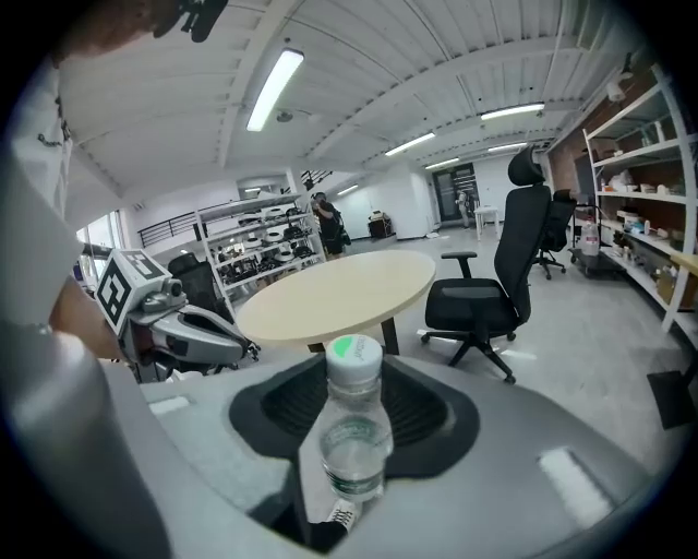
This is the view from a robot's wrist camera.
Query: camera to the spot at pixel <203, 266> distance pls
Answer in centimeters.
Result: That's 123.3 centimeters.
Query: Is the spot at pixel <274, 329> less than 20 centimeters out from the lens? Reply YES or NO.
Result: NO
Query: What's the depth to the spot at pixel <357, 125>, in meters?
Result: I'd say 2.169 meters.
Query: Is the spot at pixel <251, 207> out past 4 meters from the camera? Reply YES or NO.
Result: NO
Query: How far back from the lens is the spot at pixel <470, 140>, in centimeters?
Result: Maybe 323.0 centimeters.
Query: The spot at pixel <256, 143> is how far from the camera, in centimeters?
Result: It's 208.2 centimeters away.
